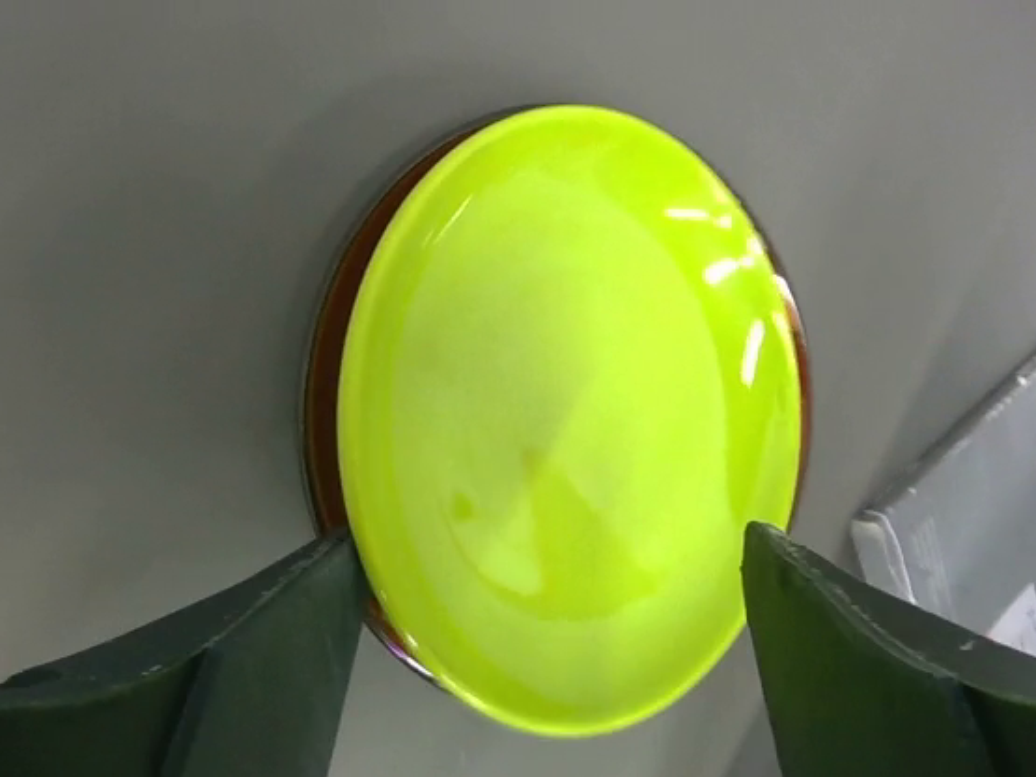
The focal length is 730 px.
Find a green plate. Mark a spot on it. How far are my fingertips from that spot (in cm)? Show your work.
Where the fingertips would meet: at (551, 543), depth: about 14.9 cm
Green plate: at (572, 391), depth: about 19.5 cm
Ahead = object depth - fingertip depth = 19.5 - 14.9 = 4.6 cm
Right of the fingertips: about 0.6 cm
Down from the fingertips: about -3.5 cm
Total distance = sqrt(ahead^2 + right^2 + down^2) = sqrt(4.6^2 + 0.6^2 + (-3.5)^2) = 5.8 cm
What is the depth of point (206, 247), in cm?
15.9
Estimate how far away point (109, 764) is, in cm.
6.5
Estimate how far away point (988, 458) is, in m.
0.308
